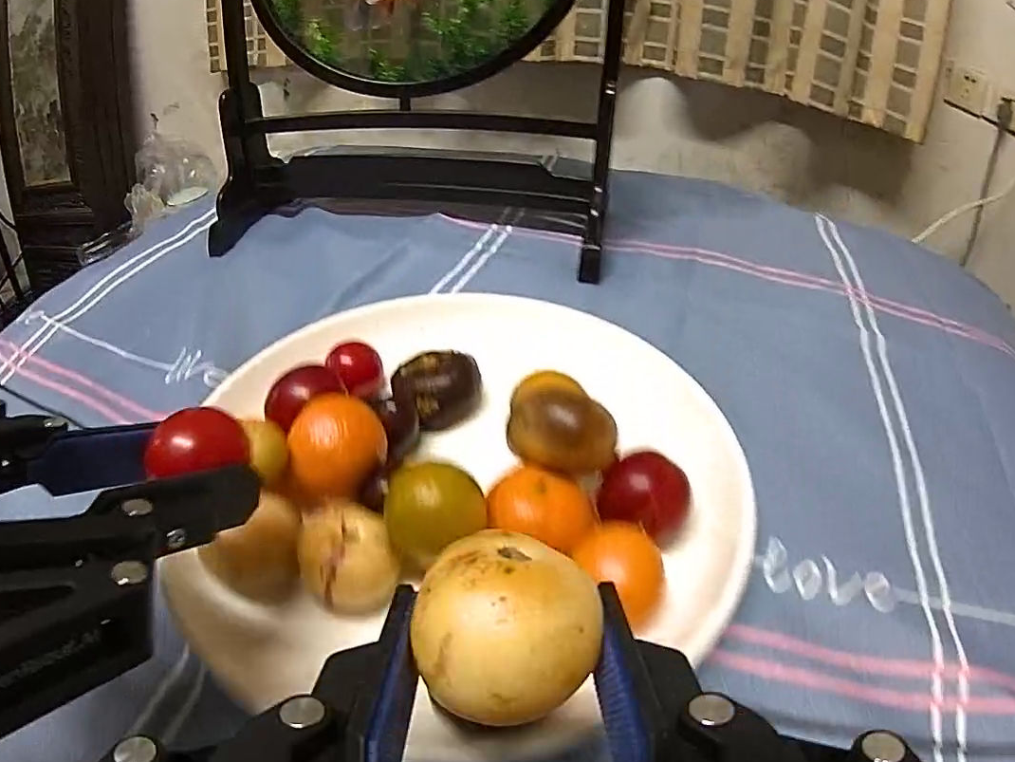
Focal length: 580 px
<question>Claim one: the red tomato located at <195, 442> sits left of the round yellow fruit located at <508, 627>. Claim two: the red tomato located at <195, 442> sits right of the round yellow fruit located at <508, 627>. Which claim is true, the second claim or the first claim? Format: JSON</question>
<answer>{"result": "the first claim"}</answer>
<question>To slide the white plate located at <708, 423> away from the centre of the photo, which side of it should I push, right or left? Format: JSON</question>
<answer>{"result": "left"}</answer>
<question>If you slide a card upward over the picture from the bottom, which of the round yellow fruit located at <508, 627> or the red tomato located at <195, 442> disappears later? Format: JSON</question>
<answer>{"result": "the red tomato"}</answer>
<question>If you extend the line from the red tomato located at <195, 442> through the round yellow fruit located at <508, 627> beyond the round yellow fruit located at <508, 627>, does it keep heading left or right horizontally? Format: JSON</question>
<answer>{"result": "right"}</answer>
